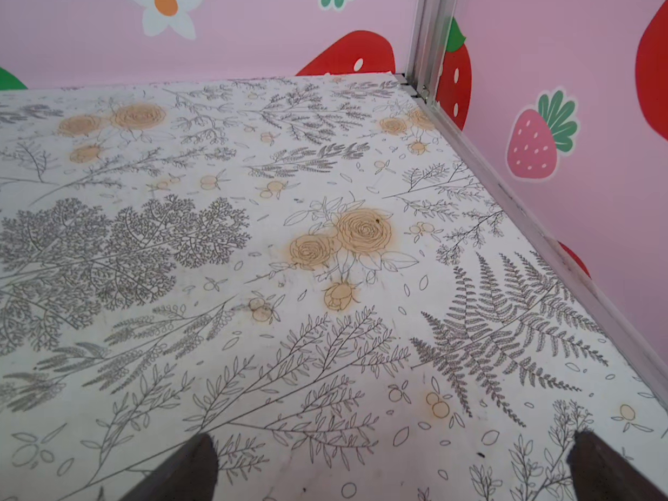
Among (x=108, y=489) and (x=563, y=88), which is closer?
(x=108, y=489)

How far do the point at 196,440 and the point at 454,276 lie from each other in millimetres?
182

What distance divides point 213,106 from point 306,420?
28.3cm

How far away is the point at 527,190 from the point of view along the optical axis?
1.092 feet

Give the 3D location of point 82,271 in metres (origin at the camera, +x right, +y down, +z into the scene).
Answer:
(-0.140, 0.011, 0.235)

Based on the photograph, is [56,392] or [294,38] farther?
[294,38]

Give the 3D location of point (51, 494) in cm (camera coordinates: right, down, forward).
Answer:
(-10.9, 9.0, 16.5)

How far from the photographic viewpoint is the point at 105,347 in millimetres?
205

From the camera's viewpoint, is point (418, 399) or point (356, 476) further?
point (418, 399)

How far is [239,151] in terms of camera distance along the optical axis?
31.4cm

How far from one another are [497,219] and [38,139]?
354mm

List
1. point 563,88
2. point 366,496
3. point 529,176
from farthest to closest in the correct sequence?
1. point 529,176
2. point 563,88
3. point 366,496

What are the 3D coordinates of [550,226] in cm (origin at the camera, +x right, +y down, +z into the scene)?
(20.2, -2.1, 31.0)

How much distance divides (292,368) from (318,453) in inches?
1.65

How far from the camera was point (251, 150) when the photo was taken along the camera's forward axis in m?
0.317

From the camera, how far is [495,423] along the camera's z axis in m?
0.175

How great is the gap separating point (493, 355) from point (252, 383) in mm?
132

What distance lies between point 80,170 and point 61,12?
0.162 metres

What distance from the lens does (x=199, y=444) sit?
0.313 ft

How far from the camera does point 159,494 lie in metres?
0.081

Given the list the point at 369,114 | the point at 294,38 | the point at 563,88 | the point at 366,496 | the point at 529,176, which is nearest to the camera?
the point at 366,496

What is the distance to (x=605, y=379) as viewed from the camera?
0.188m

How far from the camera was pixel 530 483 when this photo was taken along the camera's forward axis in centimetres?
15.8
